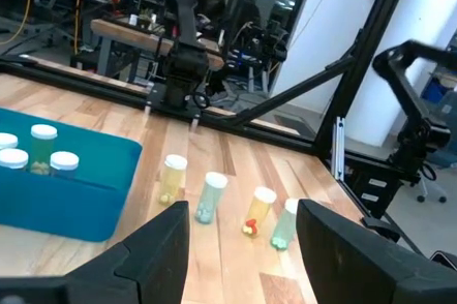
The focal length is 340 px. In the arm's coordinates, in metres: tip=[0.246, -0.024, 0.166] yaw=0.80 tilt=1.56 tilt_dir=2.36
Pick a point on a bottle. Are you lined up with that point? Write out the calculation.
Bottle: at (42, 131)
Where the gripper would land if it went straight down: below the image
Offset right in the image ≈ -0.185 m
Offset up in the image ≈ 0.271 m
Image right, in the arm's axes = (cos(yaw), sin(yaw)) = (cos(0.80), sin(0.80)) = (0.697, 0.717)
Image up, in the arm's axes = (-sin(yaw), cos(yaw)) = (-0.717, 0.697)
Move = offset right · image right + offset up · image up = -0.185 · (0.697, 0.717) + 0.271 · (-0.717, 0.697) = (-0.323, 0.056) m
New position = tip + move = (0.246, -0.024) + (-0.323, 0.056) = (-0.077, 0.032) m
Distance to move = √((-0.323)² + 0.056²) = 0.328 m
Lined up (within 0.02 m)? 0.328 ≥ 0.02, so no
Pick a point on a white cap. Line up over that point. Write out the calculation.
White cap: at (63, 158)
Where the gripper would land if it went straight down: below the image
Offset right in the image ≈ -0.138 m
Offset up in the image ≈ 0.220 m
Image right, in the arm's axes = (cos(yaw), sin(yaw)) = (cos(0.80), sin(0.80)) = (0.697, 0.717)
Image up, in the arm's axes = (-sin(yaw), cos(yaw)) = (-0.717, 0.697)
Move = offset right · image right + offset up · image up = -0.138 · (0.697, 0.717) + 0.220 · (-0.717, 0.697) = (-0.254, 0.054) m
New position = tip + move = (0.246, -0.024) + (-0.254, 0.054) = (-0.008, 0.030) m
Distance to move = √((-0.254)² + 0.054²) = 0.260 m
Already lined up (within 0.02 m)? 0.260 ≥ 0.02, so no
